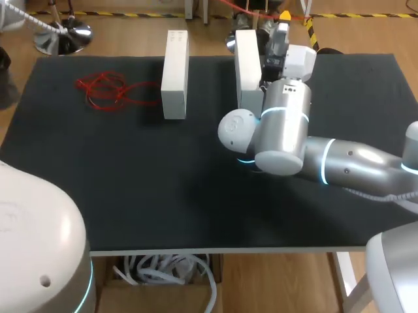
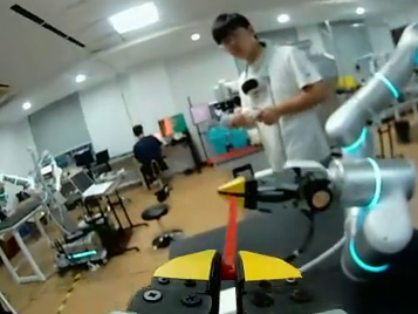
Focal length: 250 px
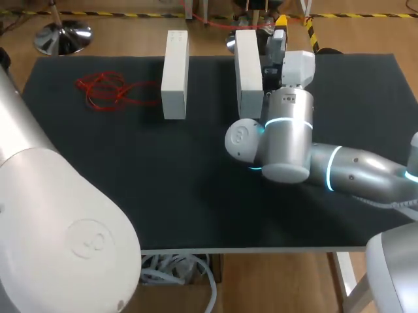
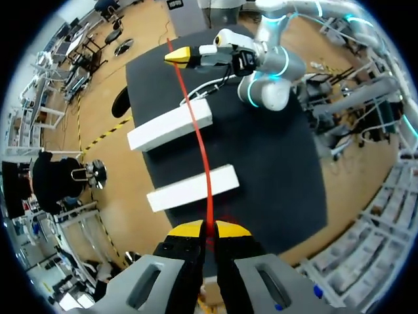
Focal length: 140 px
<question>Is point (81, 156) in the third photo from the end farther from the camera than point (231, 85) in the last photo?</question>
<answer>yes</answer>
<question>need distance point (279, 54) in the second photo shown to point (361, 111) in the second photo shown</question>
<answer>61.4 cm</answer>
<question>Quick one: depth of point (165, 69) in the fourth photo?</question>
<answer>51.6 cm</answer>
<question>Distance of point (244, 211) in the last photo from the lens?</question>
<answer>48.7 cm</answer>
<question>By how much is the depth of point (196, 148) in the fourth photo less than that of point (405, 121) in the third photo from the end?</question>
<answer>233.0 cm</answer>
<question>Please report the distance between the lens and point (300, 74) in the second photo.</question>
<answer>98.8 cm</answer>
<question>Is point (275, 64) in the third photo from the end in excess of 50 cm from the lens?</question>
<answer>yes</answer>
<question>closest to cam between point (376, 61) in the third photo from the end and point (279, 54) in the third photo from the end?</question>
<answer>point (279, 54) in the third photo from the end</answer>
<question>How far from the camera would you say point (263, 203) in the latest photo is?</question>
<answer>48.4 cm</answer>
